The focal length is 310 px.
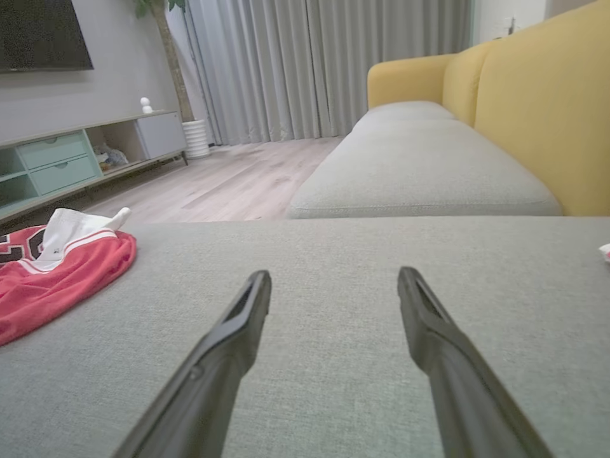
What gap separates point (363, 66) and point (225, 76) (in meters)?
1.579

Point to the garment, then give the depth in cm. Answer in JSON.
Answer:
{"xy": [18, 280], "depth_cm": 37.0}

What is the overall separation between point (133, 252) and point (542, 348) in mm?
451

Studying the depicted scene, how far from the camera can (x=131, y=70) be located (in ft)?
9.828

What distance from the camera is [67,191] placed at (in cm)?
208.6

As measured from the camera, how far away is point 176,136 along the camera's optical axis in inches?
119.28

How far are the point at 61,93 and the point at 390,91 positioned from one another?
248.6cm

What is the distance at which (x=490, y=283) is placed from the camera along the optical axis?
26.4 cm

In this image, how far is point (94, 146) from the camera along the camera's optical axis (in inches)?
101.49

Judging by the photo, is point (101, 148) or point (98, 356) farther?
point (101, 148)

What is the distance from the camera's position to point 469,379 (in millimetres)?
64

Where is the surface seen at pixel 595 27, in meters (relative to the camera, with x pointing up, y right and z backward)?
(0.368, 0.524, -0.534)

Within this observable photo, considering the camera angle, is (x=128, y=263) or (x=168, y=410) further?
(x=128, y=263)

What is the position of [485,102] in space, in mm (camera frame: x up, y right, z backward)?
(521, 737, -1268)

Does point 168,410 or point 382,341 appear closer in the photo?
point 168,410

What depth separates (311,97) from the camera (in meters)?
3.661

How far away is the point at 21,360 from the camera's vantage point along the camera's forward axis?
0.279 m

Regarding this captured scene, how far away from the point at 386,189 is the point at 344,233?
0.928 ft
